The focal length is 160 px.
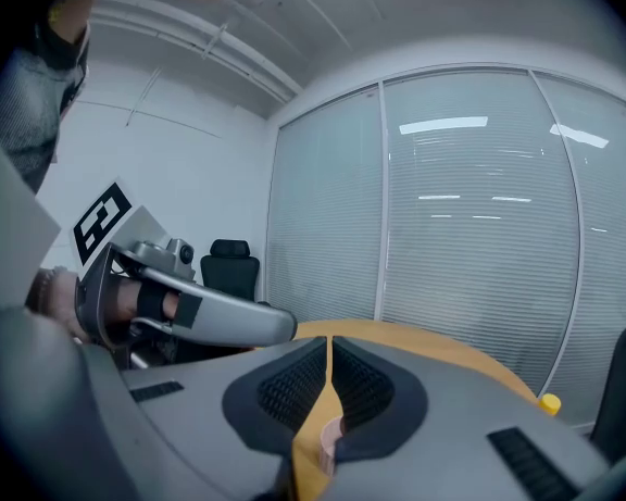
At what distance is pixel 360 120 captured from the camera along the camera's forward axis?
3.132 feet

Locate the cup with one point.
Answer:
[328, 438]

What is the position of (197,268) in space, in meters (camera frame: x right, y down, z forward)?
(-1.013, 0.155, 1.291)

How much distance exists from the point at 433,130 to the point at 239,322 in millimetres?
1166

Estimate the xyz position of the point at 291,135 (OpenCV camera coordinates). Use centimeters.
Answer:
(-21.5, -108.3, 137.4)

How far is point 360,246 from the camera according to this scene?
954 mm

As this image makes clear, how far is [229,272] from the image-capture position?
1373 mm

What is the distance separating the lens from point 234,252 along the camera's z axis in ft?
4.680

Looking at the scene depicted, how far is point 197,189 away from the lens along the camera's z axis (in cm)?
123.8

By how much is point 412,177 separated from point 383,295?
67.6 centimetres

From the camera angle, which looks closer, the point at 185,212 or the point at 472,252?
the point at 472,252

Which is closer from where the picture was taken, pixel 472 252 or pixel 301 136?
pixel 472 252

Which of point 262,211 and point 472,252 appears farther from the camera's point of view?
point 262,211

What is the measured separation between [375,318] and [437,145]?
104.5 centimetres

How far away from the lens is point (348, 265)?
1.002 metres

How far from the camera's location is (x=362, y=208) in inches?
37.42

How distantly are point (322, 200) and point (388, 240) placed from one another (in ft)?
1.788

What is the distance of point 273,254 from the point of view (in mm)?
1453
